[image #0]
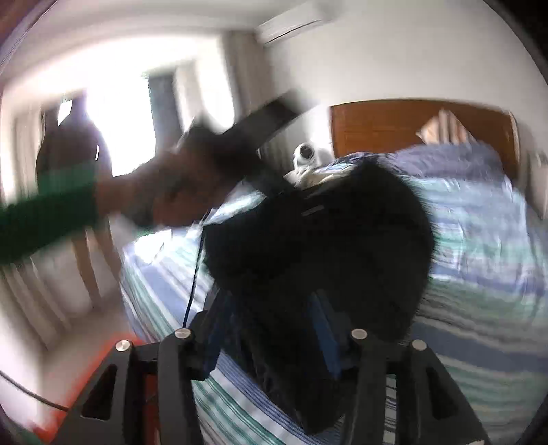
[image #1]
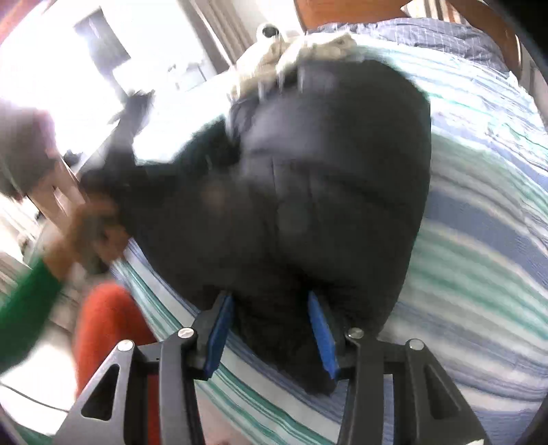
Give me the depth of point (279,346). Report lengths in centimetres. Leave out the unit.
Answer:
10.9
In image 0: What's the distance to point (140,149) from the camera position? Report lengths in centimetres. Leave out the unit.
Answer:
211.7
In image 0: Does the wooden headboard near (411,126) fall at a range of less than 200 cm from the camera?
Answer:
yes
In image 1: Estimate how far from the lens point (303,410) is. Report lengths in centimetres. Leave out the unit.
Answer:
9.9
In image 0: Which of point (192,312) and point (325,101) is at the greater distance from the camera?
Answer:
point (325,101)
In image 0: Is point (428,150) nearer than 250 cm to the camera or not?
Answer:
yes
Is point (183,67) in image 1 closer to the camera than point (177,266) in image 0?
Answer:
no
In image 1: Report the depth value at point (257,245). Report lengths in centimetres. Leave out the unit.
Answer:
11.5
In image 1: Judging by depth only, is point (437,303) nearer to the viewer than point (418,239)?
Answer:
yes
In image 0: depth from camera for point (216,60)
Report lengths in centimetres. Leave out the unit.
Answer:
178.4
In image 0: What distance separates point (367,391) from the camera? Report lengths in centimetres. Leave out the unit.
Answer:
4.6
